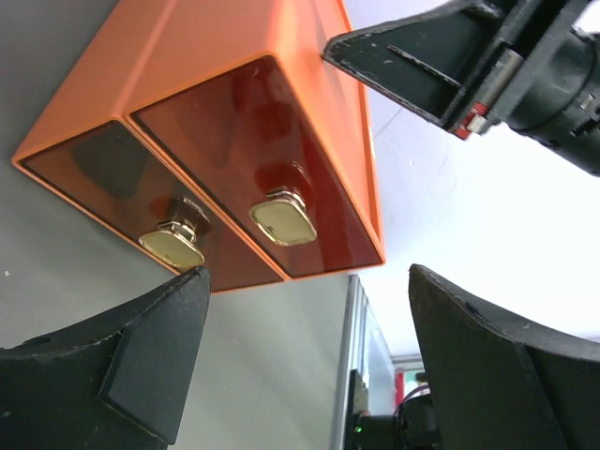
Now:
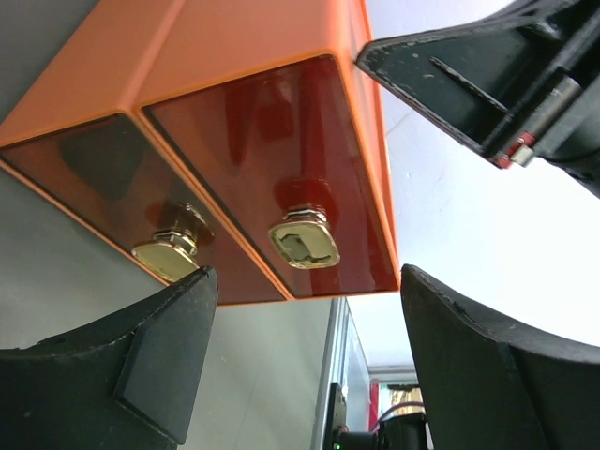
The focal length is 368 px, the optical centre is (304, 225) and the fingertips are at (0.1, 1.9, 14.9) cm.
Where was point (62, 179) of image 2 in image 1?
[77, 182]
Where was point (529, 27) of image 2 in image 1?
[470, 9]
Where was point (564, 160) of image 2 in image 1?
[529, 129]
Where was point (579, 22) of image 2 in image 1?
[515, 0]
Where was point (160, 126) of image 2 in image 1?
[148, 128]
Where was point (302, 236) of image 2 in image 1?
[279, 214]
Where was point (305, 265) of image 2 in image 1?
[286, 242]
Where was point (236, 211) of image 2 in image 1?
[225, 199]
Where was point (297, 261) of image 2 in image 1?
[279, 238]
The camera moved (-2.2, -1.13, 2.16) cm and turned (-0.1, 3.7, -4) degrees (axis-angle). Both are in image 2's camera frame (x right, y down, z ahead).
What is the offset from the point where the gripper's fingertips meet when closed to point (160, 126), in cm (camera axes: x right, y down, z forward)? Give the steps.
In image 1: (148, 128)
Lens distortion: small
Corrected for the turn = (148, 128) rotated by (0.1, -3.7, 4) degrees = (127, 113)
Disparity in x = 127 − 160 = -33 px
Pixels from centre = 127 − 304 = -177 px
Depth = (focal length × move right − pixels from centre × move ahead) / disparity = (368 × (-2.2) − (-177) × 2.16) / (-33) = (-809.6 − (-382.32)) / (-33) = -427.28 / (-33) = 12.9 cm
Right of the camera = (x − centre x) × depth / focal length = (160 − 304) × 12.9 / 368 = -5.0 cm
Down from the camera = (y − centre y) × depth / focal length = (126 − 225) × 12.9 / 368 = -3.5 cm
Offset = (right, down, depth) − fingertips = (-5.0, -3.5, 12.9) − (0.1, 1.9, 14.9) = (-5.1, -5.4, -2.0) cm
Between the fingers? no
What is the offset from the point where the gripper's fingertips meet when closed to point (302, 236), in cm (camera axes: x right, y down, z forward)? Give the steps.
In image 1: (279, 214)
Lens distortion: small
Corrected for the turn = (279, 214) rotated by (0.1, -3.7, 4) degrees = (256, 211)
Disparity in x = 256 − 302 = -46 px
Pixels from centre = 256 − 304 = -48 px
Depth = (focal length × move right − pixels from centre × move ahead) / disparity = (368 × (-2.2) − (-48) × 2.16) / (-46) = (-809.6 − (-103.68)) / (-46) = -705.92 / (-46) = 15.3 cm
Right of the camera = (x − centre x) × depth / focal length = (302 − 304) × 15.3 / 368 = -0.1 cm
Down from the camera = (y − centre y) × depth / focal length = (236 − 225) × 15.3 / 368 = 0.5 cm
Offset = (right, down, depth) − fingertips = (-0.1, 0.5, 15.3) − (0.1, 1.9, 14.9) = (-0.2, -1.4, 0.4) cm
Between the fingers? maybe
